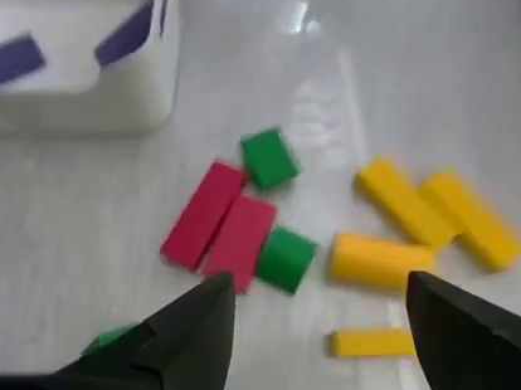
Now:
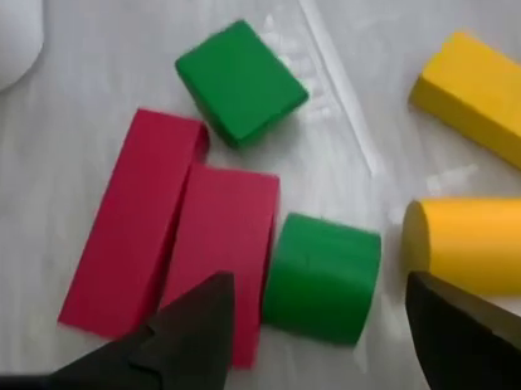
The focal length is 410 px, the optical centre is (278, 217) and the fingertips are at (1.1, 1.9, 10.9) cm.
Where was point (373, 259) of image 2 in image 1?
[311, 253]
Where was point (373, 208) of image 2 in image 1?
[320, 230]
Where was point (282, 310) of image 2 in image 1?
[264, 270]
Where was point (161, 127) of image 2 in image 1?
[225, 172]
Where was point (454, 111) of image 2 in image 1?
[372, 194]
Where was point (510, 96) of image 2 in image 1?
[398, 192]
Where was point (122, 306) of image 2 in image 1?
[191, 252]
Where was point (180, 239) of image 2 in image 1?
[224, 227]
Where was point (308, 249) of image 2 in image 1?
[283, 243]
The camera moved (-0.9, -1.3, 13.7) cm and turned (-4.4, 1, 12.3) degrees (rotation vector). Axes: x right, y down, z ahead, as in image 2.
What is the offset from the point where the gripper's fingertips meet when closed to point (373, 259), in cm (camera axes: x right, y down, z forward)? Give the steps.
Same point in image 1: (311, 253)
Lens distortion: small
Without the rotation = (311, 253) rotated by (4.4, -1, -12.3) degrees = (307, 215)
Parallax in x = 307 − 373 = -66 px
Pixels from centre = 307 − 278 = 29 px
Depth = (focal length × move right − pixels from centre × move ahead) ÷ parallax = (410 × (-0.9) − 29 × 13.7) ÷ (-66) = (-369 − 397.3) ÷ (-66) = -766.3 ÷ (-66) = 11.6 cm
Right of the camera = (x − centre x) × depth ÷ focal length = (373 − 278) × 11.6 ÷ 410 = 2.7 cm
Down from the camera = (y − centre y) × depth ÷ focal length = (259 − 217) × 11.6 ÷ 410 = 1.2 cm
Offset = (right, down, depth) − fingertips = (2.7, 1.2, 11.6) − (1.1, 1.9, 10.9) = (1.6, -0.7, 0.7) cm
Would closing now pinch that exact spot? maybe
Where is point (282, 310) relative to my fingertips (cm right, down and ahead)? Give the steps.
Same point in image 1: (264, 270)
Lens distortion: small
Without the rotation = (264, 270) rotated by (4.4, -1, -12.3) degrees = (265, 241)
Parallax in y = 241 − 310 = -69 px
Pixels from centre = 241 − 217 = 24 px
Depth = (focal length × move down − pixels from centre × move ahead) ÷ parallax = (410 × (-1.3) − 24 × 13.7) ÷ (-69) = (-533 − 328.8) ÷ (-69) = -861.8 ÷ (-69) = 12.5 cm
Right of the camera = (x − centre x) × depth ÷ focal length = (282 − 278) × 12.5 ÷ 410 = 0.1 cm
Down from the camera = (y − centre y) × depth ÷ focal length = (310 − 217) × 12.5 ÷ 410 = 2.8 cm
Offset = (right, down, depth) − fingertips = (0.1, 2.8, 12.5) − (1.1, 1.9, 10.9) = (-1.0, 0.9, 1.6) cm
Would closing now pinch that exact spot? maybe
